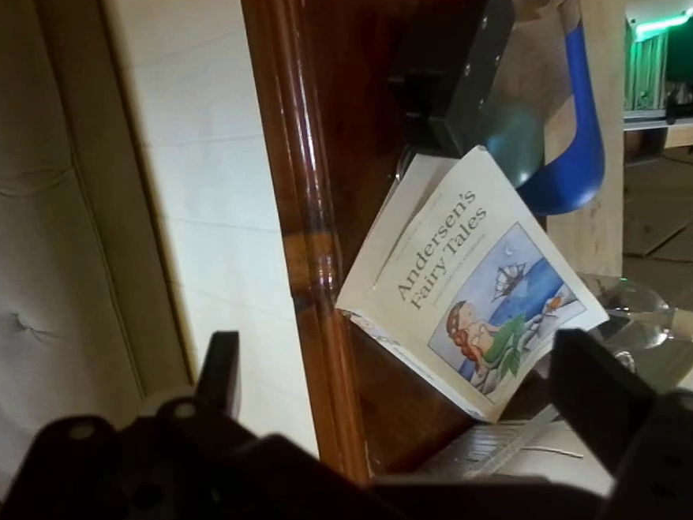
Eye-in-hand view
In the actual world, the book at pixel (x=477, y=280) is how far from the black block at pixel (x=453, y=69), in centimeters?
14.3
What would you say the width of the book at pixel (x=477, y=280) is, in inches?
5.3
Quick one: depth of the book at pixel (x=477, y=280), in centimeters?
39.3
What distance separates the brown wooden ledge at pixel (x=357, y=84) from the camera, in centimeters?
34.1
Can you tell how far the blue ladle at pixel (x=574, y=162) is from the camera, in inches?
16.7
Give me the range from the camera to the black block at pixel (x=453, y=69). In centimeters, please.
32.1
